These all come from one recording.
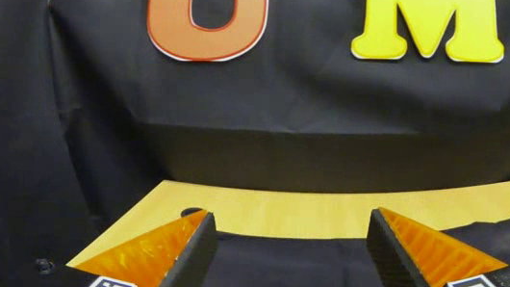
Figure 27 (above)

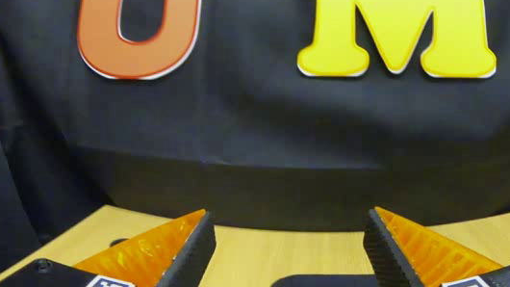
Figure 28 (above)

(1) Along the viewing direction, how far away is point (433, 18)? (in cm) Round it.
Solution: Approx. 41 cm
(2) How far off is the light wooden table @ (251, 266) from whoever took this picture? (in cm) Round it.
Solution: Approx. 49 cm
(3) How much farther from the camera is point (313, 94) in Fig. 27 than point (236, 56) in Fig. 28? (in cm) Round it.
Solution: 12 cm
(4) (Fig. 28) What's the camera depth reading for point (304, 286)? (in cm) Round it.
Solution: Approx. 42 cm
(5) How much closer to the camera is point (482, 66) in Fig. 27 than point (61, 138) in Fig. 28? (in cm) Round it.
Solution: 9 cm
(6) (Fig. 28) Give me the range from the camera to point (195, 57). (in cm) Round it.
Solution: Approx. 50 cm
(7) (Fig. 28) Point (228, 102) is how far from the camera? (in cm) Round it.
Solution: Approx. 51 cm
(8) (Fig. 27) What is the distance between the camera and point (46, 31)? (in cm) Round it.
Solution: Approx. 64 cm
